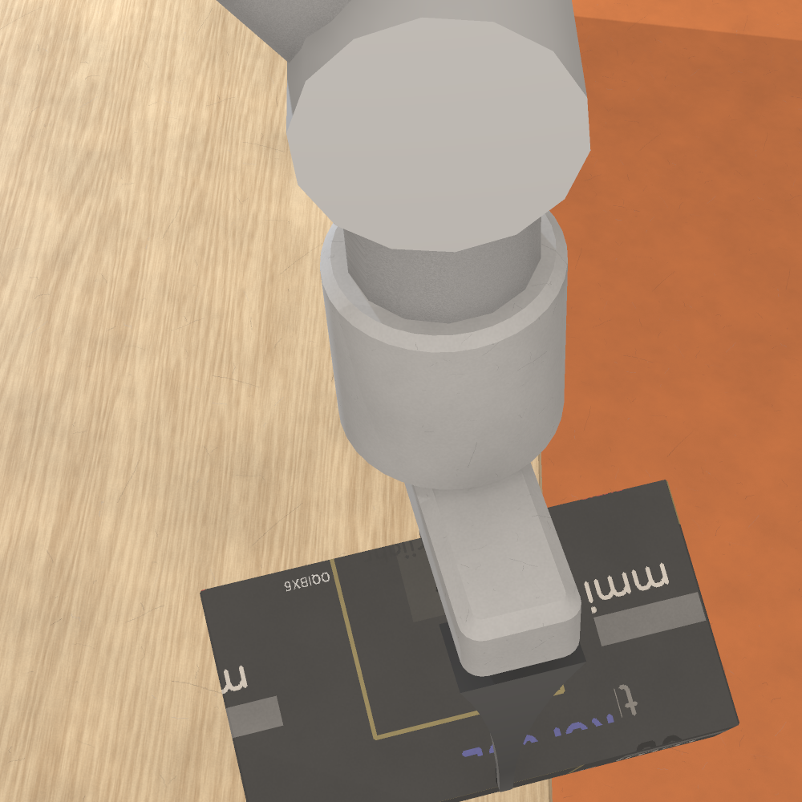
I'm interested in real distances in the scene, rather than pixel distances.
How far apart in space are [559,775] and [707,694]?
6.2 cm

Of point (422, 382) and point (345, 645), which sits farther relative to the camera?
point (345, 645)

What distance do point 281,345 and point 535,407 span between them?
48.7cm

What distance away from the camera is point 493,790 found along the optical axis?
2.058 feet

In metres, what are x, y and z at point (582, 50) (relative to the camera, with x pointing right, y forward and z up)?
(0.221, 2.212, 0.427)

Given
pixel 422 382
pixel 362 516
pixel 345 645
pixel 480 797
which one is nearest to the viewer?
pixel 422 382

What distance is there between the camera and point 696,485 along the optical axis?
1765 mm

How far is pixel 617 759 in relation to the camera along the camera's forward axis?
2.101 ft

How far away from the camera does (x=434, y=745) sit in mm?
612

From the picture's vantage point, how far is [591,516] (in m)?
0.64

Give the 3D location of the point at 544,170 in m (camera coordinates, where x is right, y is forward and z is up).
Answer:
(0.032, 0.401, 0.051)

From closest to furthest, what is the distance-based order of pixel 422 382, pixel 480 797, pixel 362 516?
pixel 422 382, pixel 480 797, pixel 362 516

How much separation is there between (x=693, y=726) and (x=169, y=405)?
0.39m

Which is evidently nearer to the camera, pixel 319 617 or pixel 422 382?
pixel 422 382

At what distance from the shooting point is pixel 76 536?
86.6cm

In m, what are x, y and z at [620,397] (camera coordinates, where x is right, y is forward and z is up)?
(0.221, 1.833, 0.004)

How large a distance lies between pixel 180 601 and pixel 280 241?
0.25 meters

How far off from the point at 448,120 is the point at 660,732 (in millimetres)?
296

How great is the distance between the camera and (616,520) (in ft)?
2.09

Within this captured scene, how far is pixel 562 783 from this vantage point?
60.18 inches

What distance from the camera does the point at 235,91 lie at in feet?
3.61
